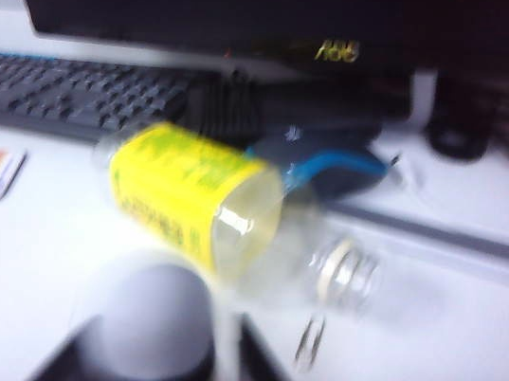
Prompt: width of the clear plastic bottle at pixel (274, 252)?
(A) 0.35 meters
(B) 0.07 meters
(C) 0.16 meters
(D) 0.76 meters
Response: (B)

